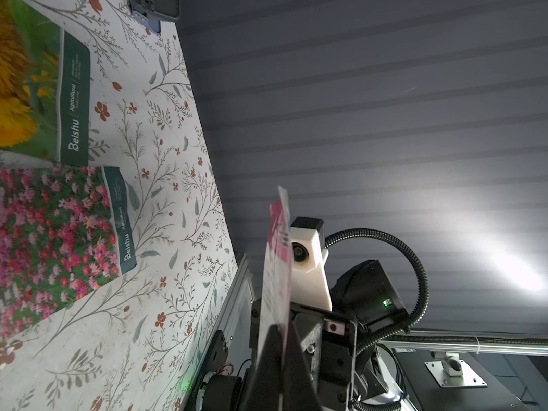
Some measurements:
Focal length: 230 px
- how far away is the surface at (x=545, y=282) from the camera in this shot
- Roughly 0.534 meters.
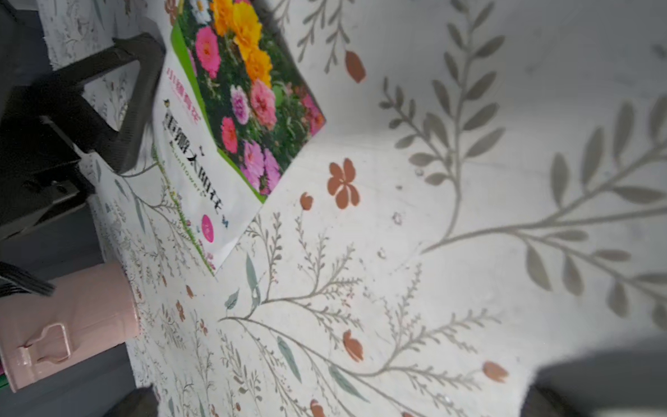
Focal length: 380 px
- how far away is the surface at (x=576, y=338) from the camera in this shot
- Roughly 0.083 meters.
